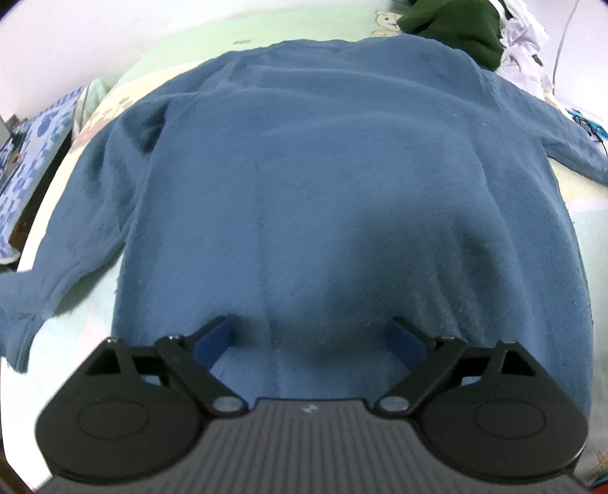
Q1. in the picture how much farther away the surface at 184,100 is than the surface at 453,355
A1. 0.137 m

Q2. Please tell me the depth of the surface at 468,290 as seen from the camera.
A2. 0.158 m

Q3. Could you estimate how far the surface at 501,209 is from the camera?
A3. 0.181 m

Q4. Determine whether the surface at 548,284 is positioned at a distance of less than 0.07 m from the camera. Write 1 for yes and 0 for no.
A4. 0

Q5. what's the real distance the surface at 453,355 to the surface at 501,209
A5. 0.157 m

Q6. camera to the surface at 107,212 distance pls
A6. 0.189 m

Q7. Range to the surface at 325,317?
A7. 0.156 m

